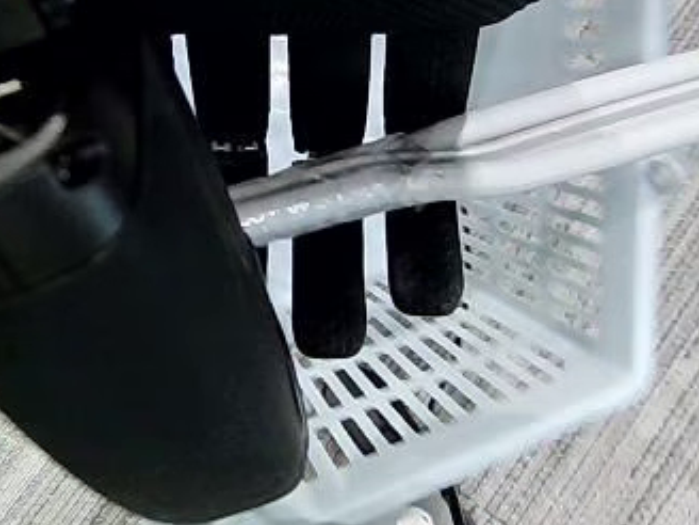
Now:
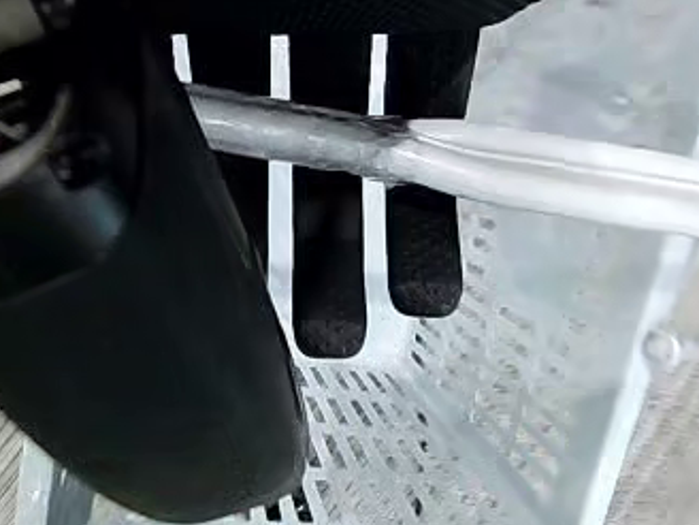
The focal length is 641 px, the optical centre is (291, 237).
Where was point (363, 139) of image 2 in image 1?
moved
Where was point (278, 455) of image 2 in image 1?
on the gripper
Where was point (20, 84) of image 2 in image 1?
on the gripper
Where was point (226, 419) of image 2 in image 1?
on the gripper
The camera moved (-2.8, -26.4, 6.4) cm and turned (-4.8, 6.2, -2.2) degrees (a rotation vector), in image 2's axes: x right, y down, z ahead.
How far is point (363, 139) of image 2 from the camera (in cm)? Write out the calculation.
In image 1: it moved, so can't triangulate
Depth: about 10.1 cm
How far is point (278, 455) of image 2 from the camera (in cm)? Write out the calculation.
In image 1: it moves with the camera, so can't triangulate
Depth: about 8.5 cm
